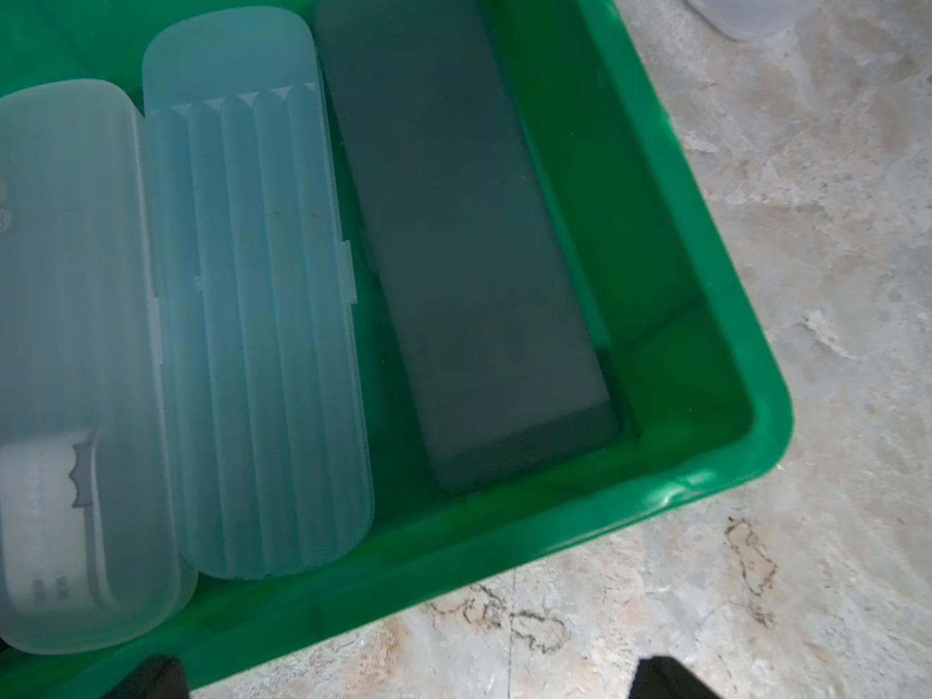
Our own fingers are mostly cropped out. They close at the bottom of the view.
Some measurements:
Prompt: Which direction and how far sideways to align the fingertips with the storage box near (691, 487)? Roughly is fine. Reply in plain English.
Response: 8 centimetres right, more or less.

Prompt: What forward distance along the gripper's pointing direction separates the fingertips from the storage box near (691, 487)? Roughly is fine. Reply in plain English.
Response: 5 centimetres more.

